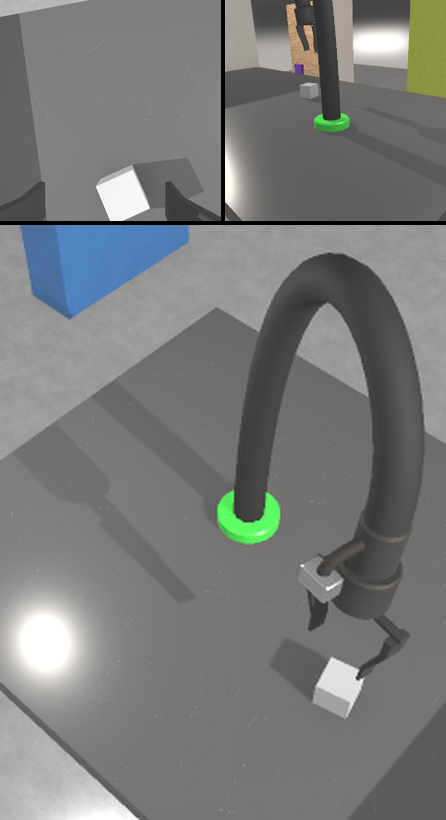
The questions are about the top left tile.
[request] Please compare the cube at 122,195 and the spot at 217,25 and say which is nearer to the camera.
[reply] The cube at 122,195.
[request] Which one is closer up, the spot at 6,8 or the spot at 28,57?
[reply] The spot at 28,57.
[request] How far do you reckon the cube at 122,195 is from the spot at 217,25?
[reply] 0.266m.
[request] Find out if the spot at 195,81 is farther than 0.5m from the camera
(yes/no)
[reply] No.
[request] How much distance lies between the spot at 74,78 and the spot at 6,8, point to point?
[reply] 1.061m.
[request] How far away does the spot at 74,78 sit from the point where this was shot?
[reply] 0.316m.
